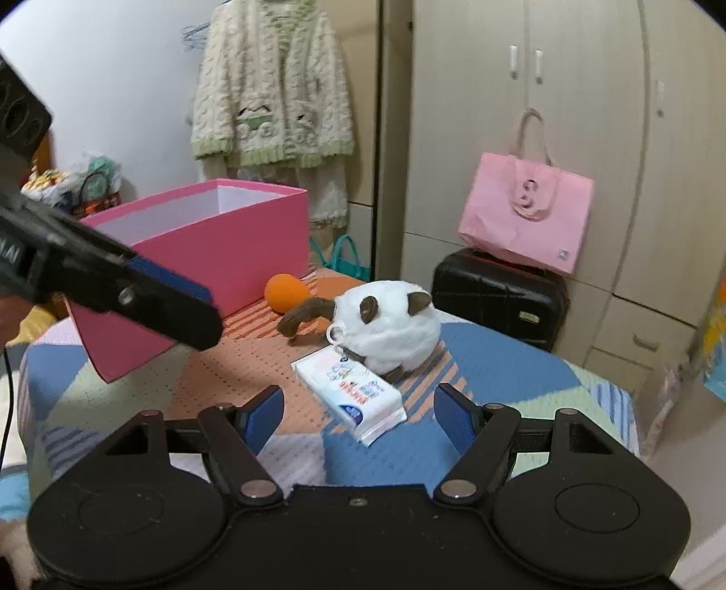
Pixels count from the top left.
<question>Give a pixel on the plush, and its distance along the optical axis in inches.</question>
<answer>x=390, y=324, 9.3 in</answer>
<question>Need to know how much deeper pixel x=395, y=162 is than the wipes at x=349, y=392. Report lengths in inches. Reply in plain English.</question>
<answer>Around 38.8 in, I think.</answer>
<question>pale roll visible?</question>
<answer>no</answer>
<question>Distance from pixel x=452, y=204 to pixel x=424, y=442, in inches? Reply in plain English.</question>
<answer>It's about 35.2 in.</answer>
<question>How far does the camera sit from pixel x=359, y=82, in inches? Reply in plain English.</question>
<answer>Pixel x=359, y=82 sits about 40.7 in away.</answer>
